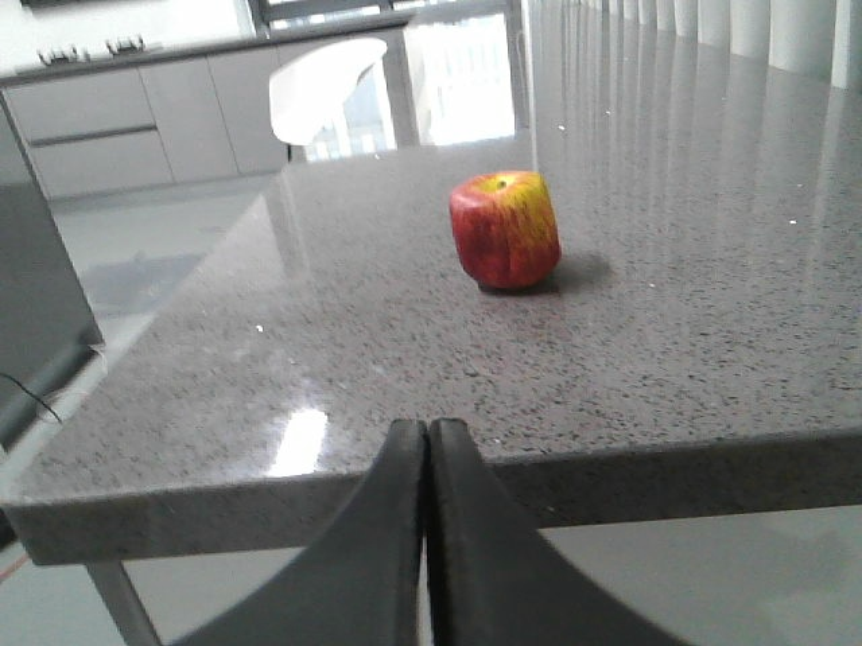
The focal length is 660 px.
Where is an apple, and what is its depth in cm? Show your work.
Location: (504, 222)
Endpoints: (494, 174), (515, 288)
Apparent size = sqrt((515 - 494)^2 + (288 - 174)^2) = 116 px
Actual size: about 7.4 cm
Depth = focal length * actual size / apparent size = 660 * 7.4 / 116 = 42.1 cm
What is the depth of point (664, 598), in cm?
30.6
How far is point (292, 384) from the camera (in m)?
0.352
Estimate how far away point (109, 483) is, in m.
0.300
